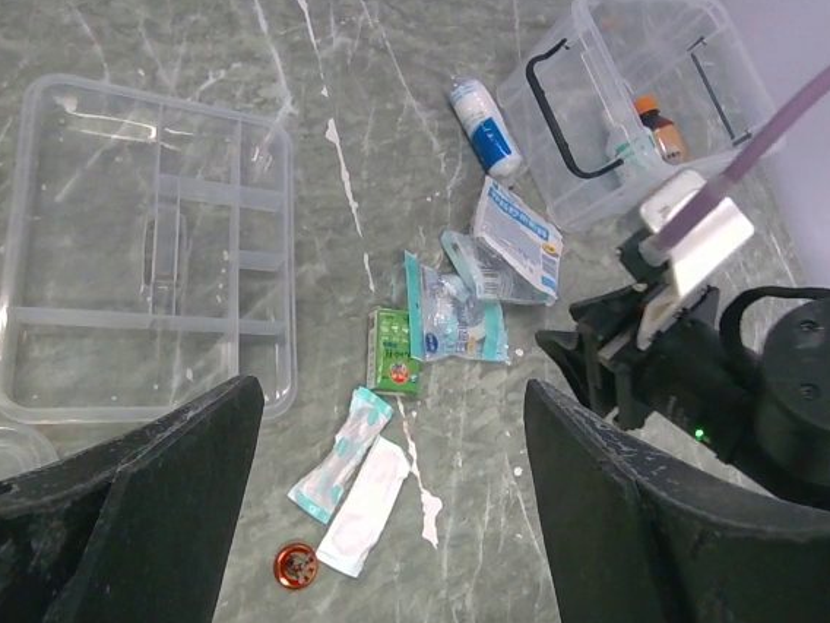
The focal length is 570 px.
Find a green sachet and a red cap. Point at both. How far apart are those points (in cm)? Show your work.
Green sachet: pixel (395, 351), depth: about 39.2 cm
Red cap: pixel (294, 565), depth: about 33.9 cm
Gap in the image plane: about 13.8 cm
Depth gap = 39.2 - 33.9 = 5.3 cm
Straight-line distance = sqrt(gap in the image plane^2 + depth gap^2) = sqrt(13.8^2 + 5.3^2) = 14.8 cm
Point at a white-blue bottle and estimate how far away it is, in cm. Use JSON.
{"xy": [485, 127], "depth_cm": 48.1}
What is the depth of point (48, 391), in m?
0.311
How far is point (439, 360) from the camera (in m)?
0.432
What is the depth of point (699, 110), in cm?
59.7
